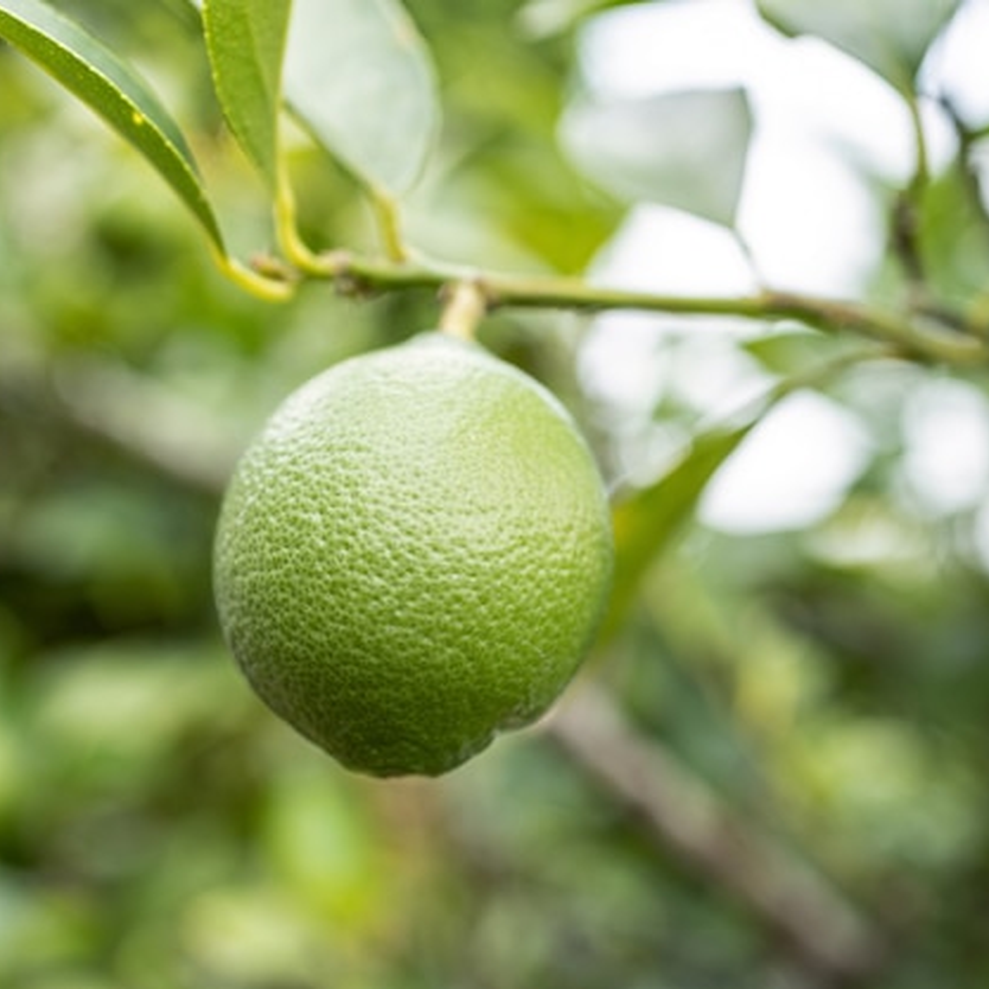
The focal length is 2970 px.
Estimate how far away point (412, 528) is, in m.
0.39
